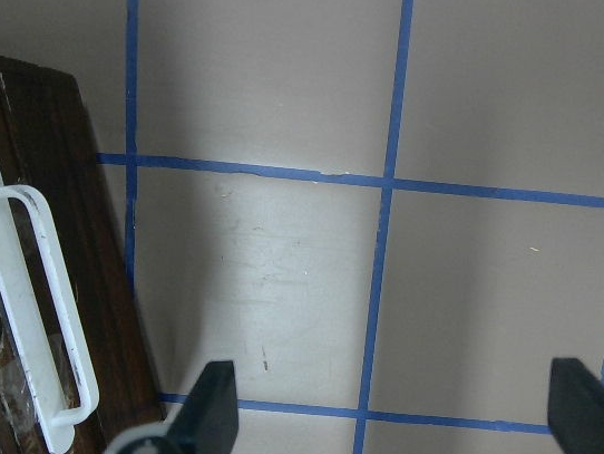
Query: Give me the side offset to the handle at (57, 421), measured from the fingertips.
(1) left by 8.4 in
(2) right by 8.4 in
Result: (1) left by 8.4 in
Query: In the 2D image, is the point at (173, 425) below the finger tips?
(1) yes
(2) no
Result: (1) yes
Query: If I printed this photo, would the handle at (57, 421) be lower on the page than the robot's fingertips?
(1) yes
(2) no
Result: (1) yes
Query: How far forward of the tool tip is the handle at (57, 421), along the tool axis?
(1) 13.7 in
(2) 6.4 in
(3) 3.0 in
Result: (2) 6.4 in
